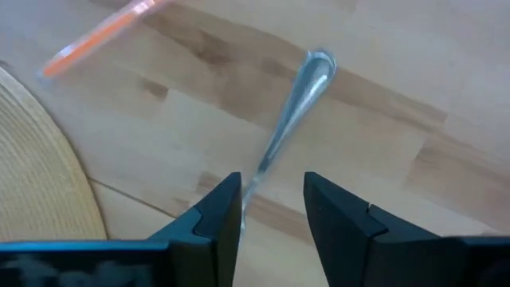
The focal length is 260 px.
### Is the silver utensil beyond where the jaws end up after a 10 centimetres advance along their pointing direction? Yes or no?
no

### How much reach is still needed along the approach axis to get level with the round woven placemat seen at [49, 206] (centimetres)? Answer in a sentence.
The along-axis distance from the fingertips to the round woven placemat works out to 7.1 centimetres.

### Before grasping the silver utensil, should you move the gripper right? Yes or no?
yes

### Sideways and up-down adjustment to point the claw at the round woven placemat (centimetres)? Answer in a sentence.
Getting the TCP in line with the round woven placemat takes 16.8 centimetres to the left and 6.0 centimetres down.

